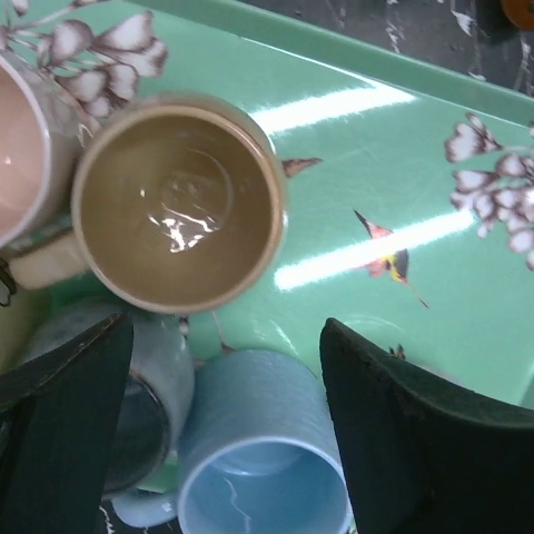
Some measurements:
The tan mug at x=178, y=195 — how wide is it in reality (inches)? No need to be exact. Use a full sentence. The width of the tan mug at x=178, y=195 is 3in.
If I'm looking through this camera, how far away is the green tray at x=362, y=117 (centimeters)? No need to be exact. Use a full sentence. The range from the camera to the green tray at x=362, y=117 is 26cm.
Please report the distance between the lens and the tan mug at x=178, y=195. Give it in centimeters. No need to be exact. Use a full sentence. In this image, the depth of the tan mug at x=178, y=195 is roughly 25cm.
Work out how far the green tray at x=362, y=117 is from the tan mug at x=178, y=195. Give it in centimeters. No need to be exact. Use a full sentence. The green tray at x=362, y=117 and the tan mug at x=178, y=195 are 12cm apart.
